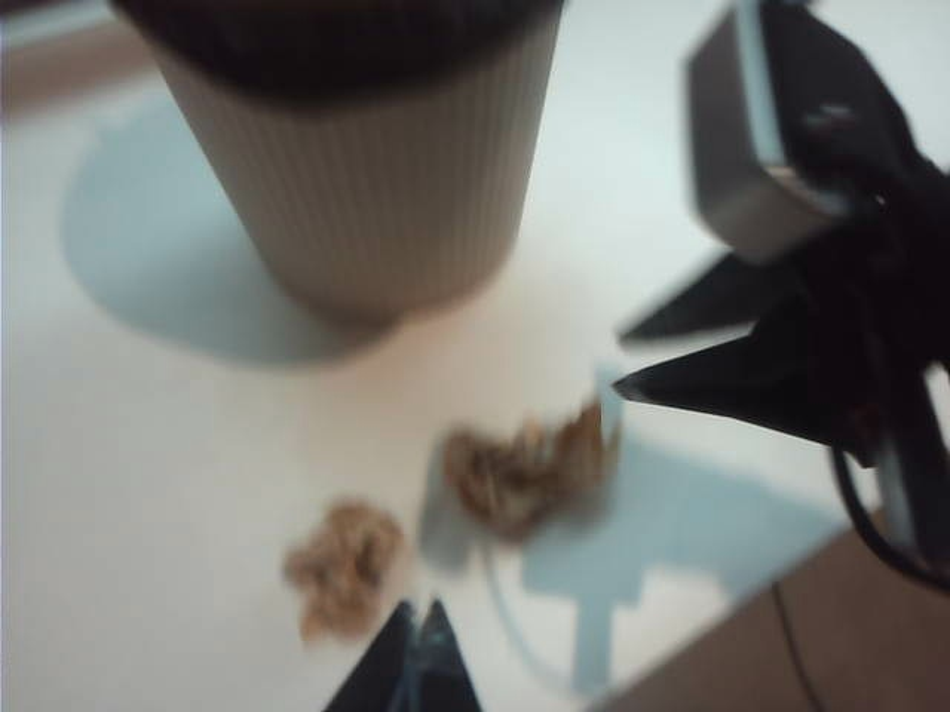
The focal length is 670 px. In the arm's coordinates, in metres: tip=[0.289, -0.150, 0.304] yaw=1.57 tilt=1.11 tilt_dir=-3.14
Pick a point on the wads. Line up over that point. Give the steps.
Wads: pixel (345, 561)
Where the gripper would land: below the image
Error right in the image ≈ -0.059 m
Error up in the image ≈ 0.083 m
Image right, in the arm's axes = (cos(yaw), sin(yaw)) = (cos(1.57), sin(1.57)) = (0.001, 1.000)
Image up, in the arm's axes = (-sin(yaw), cos(yaw)) = (-1.000, 0.001)
Move = error right × image right + error up × image up = -0.059 × (0.001, 1.000) + 0.083 × (-1.000, 0.001) = (-0.083, -0.059) m
Goal = tip + move = (0.289, -0.150) + (-0.083, -0.059) = (0.206, -0.209) m
Length of the move = √((-0.083)² + (-0.059)²) = 0.102 m
Lined up to begin with (within 0.02 m)? 0.102 ≥ 0.02, so no
